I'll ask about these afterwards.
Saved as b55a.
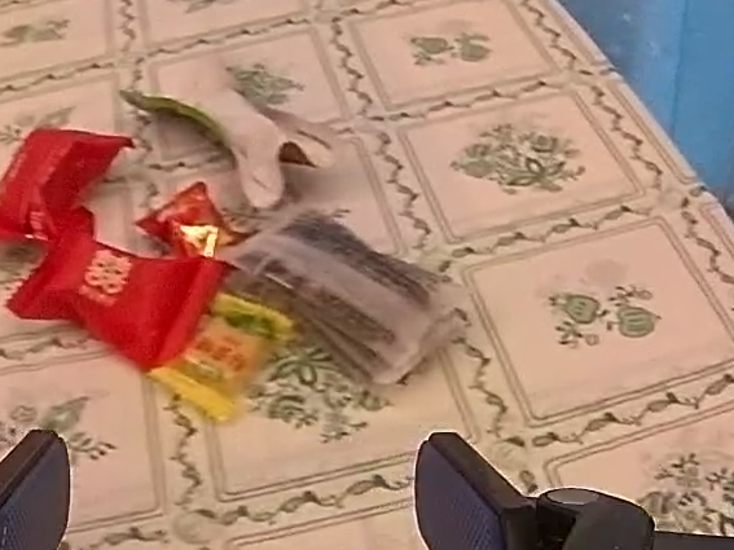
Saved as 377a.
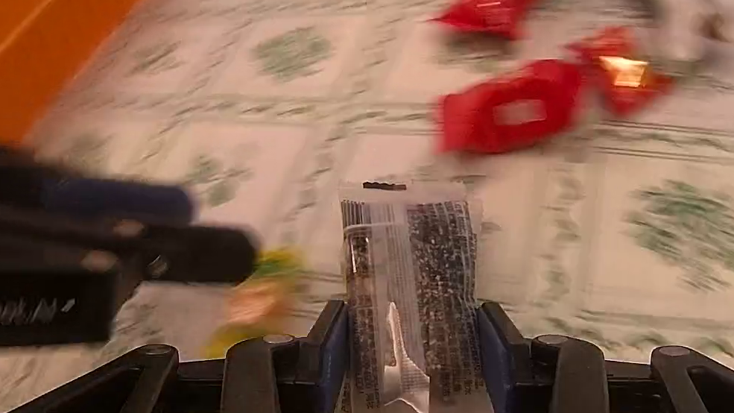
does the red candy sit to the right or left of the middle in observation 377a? Right
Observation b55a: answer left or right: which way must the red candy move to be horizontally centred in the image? Right
